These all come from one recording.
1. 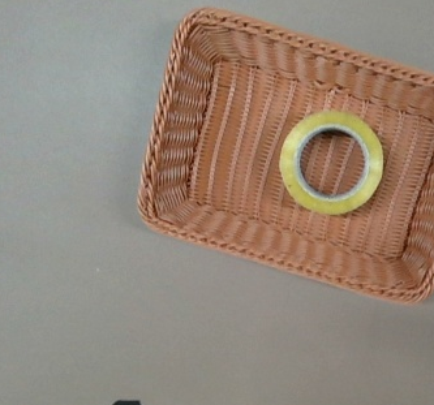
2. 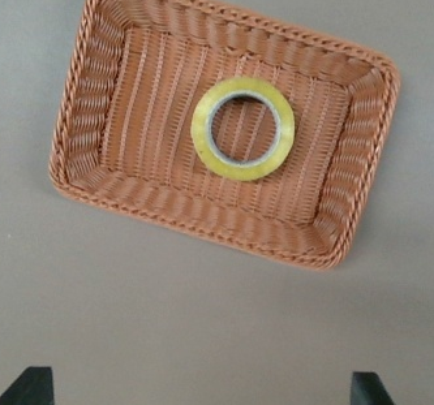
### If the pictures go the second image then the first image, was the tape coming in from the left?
yes

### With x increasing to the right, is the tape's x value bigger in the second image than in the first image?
no

